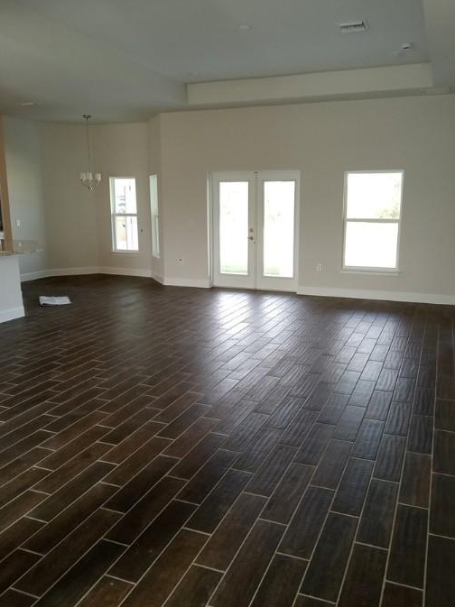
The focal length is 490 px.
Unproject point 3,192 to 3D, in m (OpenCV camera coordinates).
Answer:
(-3.93, -1.95, 8.50)

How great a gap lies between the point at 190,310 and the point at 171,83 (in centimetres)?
334

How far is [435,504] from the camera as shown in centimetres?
253

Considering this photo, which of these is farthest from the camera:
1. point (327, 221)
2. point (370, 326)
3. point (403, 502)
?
point (327, 221)

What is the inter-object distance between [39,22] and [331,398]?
14.9ft

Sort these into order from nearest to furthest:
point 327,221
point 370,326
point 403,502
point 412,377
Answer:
point 403,502, point 412,377, point 370,326, point 327,221

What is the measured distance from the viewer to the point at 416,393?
3935 millimetres

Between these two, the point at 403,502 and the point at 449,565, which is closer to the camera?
the point at 449,565

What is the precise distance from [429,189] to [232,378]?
443 centimetres

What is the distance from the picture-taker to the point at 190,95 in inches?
294

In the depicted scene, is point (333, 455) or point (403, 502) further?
point (333, 455)

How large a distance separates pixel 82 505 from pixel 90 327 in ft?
12.0

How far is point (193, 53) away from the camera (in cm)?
583

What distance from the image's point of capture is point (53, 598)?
198 cm

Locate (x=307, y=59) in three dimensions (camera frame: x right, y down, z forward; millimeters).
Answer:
(1005, -3077, 6032)

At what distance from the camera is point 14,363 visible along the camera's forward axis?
4.73 metres

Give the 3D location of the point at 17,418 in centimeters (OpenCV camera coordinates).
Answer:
(-152, 84, 355)

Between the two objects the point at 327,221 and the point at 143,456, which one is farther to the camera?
the point at 327,221

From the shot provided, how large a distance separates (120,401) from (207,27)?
3816 millimetres

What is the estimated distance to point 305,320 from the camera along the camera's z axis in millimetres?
6226

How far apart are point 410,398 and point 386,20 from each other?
3.64 m

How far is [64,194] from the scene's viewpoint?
9.58 metres

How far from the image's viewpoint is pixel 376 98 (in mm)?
6867
